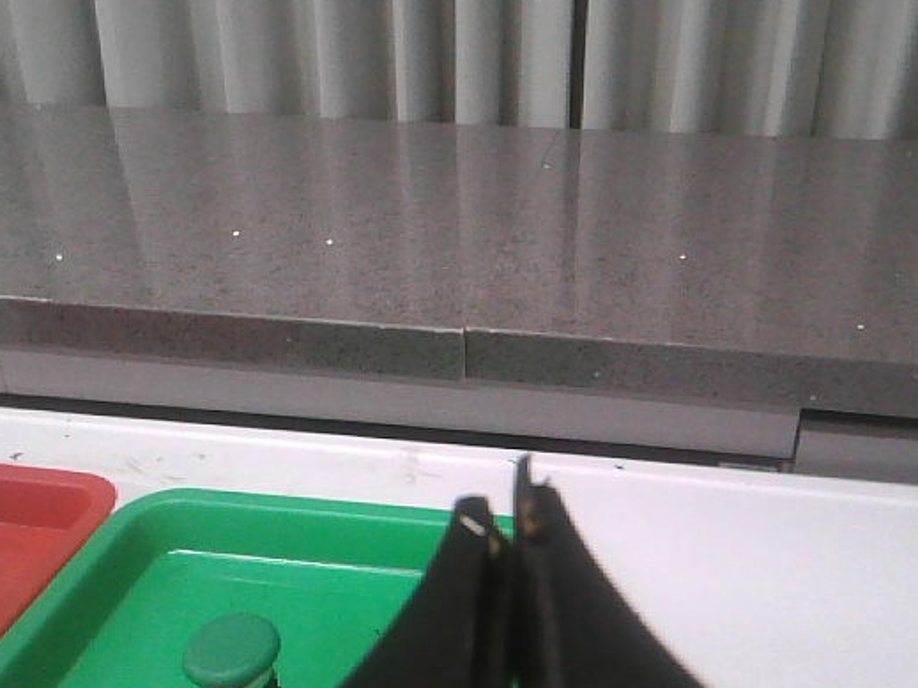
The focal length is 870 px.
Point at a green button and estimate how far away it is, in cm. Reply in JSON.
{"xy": [229, 655], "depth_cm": 34.6}
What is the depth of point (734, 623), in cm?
46.9
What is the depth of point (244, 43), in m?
1.15
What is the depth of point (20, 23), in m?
1.16
